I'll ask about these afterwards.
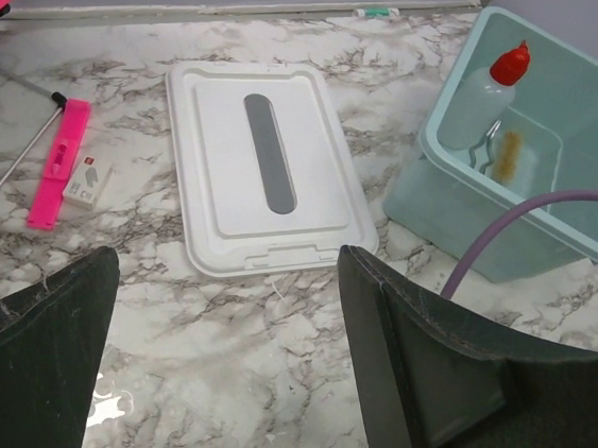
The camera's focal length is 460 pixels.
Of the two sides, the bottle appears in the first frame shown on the right.
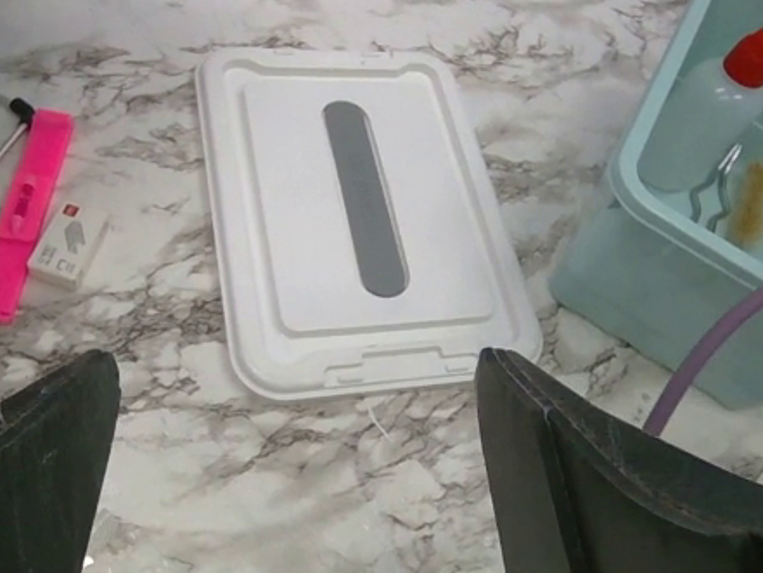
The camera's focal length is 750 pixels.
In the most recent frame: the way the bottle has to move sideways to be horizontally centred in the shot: left.
